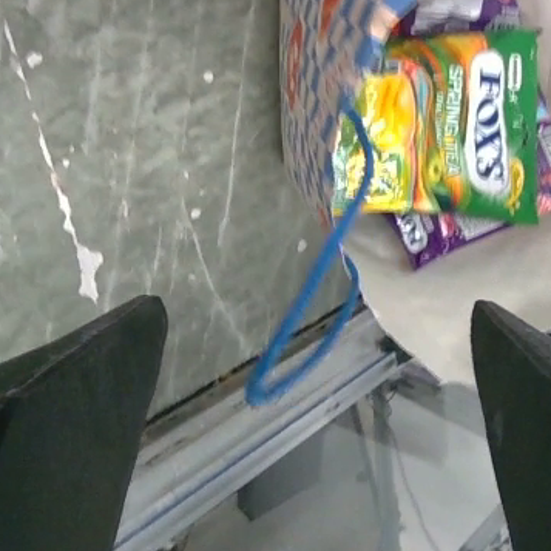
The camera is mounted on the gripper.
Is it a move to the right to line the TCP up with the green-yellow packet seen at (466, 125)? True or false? True.
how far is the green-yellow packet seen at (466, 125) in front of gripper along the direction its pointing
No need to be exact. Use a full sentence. Counting only the direction the gripper points, the green-yellow packet seen at (466, 125) is ahead of the jaw tips by 23 centimetres.
